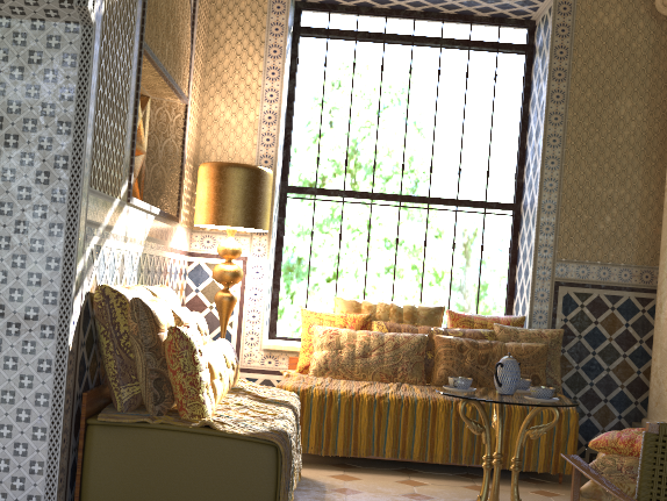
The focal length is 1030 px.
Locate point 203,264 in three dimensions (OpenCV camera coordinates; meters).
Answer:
(-1.38, 0.15, 10.98)

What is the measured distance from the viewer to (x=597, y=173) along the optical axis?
1104 centimetres

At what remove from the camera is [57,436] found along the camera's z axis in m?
5.92

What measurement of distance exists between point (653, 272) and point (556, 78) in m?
2.32

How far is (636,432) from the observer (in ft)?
28.8

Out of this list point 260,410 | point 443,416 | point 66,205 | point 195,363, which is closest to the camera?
point 66,205

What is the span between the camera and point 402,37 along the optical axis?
1204 centimetres

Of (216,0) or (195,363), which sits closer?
(195,363)

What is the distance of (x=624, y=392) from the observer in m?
11.0

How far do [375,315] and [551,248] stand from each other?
204 centimetres

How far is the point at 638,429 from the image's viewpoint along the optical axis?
354 inches

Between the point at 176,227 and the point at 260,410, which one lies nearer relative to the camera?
the point at 260,410

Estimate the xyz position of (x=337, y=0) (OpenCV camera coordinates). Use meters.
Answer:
(0.05, -2.86, 11.90)

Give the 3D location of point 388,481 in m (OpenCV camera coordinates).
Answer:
(0.49, 2.06, 9.09)

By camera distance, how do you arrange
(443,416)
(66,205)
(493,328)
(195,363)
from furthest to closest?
(493,328) → (443,416) → (195,363) → (66,205)

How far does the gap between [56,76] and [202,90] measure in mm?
5036

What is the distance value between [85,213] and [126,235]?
128cm

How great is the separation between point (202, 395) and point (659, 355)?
550cm

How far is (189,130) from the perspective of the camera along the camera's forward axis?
1029 centimetres

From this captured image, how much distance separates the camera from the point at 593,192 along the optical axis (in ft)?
36.2

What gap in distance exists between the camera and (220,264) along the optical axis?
33.2ft

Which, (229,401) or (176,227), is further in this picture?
(176,227)

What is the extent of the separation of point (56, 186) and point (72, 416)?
143 centimetres
